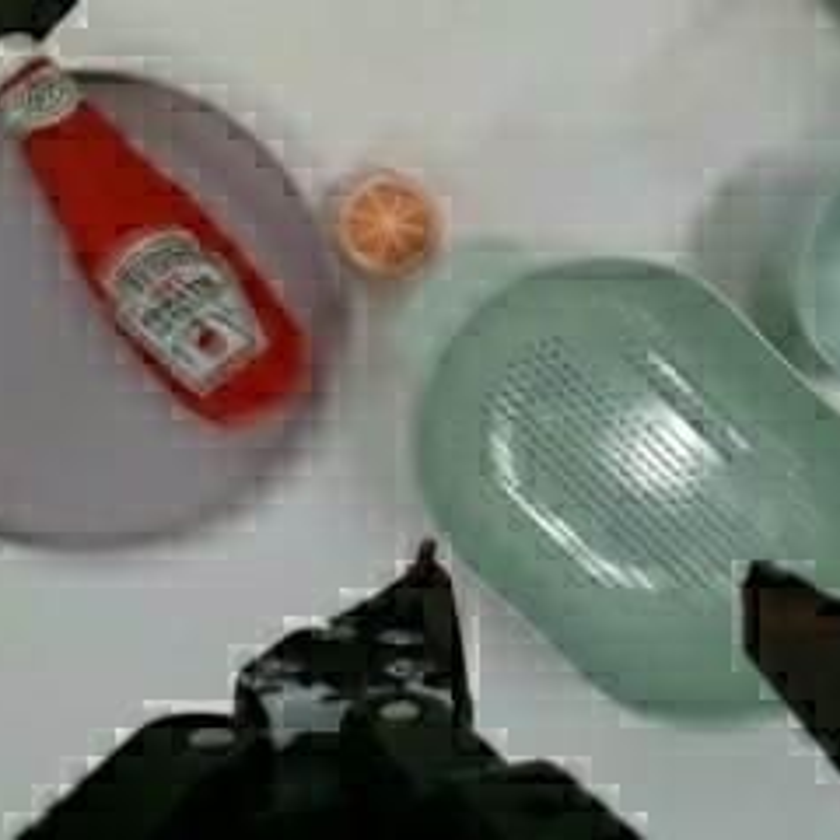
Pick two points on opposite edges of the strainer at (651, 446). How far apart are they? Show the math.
True size ≈ 17.9 cm
Edges: (500, 598), (757, 341)
Size in the image = √((757 - 500)² + (598 - 341)²) = 363 px
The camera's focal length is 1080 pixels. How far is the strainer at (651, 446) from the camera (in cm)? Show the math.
Depth = focal length × true size / size in the image = 1080 × 17.9 / 363 = 53.3 cm
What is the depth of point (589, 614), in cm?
53.7
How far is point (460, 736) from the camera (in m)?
0.106
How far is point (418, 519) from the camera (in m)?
0.587
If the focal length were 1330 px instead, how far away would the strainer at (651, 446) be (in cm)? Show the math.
Depth = focal length × true size / size in the image = 1330 × 17.9 / 363 = 65.6 cm
